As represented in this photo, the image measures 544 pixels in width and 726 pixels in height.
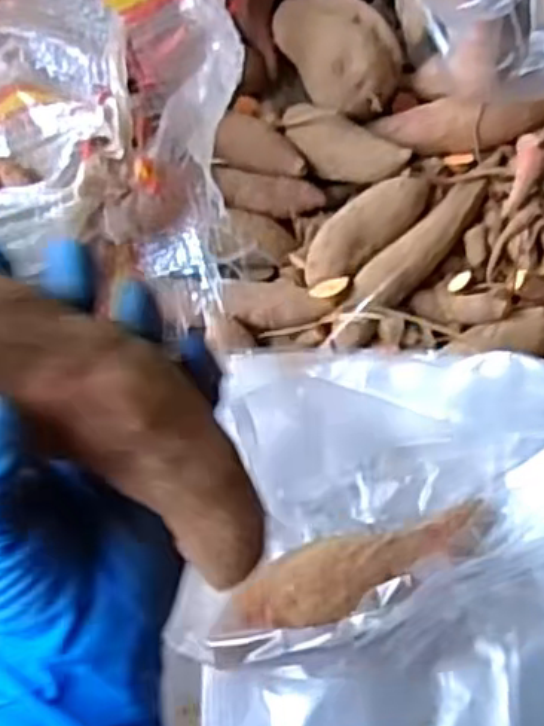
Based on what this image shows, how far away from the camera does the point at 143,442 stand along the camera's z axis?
0.30 metres

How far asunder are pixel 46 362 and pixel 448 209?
0.31m

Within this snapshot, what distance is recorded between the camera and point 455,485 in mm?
499

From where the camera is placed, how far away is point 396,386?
0.48m

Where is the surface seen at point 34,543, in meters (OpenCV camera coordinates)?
(-0.074, 0.058, 0.301)

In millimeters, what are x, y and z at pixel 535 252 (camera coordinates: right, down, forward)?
(155, -65, 532)

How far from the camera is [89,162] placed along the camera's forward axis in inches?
19.84

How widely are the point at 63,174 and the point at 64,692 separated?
29.2 centimetres

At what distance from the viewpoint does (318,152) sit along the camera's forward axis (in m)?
0.54

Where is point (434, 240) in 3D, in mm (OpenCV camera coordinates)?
(94, -70, 526)

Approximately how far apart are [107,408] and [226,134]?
291 millimetres

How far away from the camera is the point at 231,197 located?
54.5 centimetres

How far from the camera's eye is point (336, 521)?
50.1 centimetres

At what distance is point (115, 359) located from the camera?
0.30 metres

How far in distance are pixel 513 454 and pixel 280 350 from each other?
0.459ft

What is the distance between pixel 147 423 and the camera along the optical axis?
297mm

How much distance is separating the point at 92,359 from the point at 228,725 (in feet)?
0.87

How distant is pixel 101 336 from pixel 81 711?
126 mm
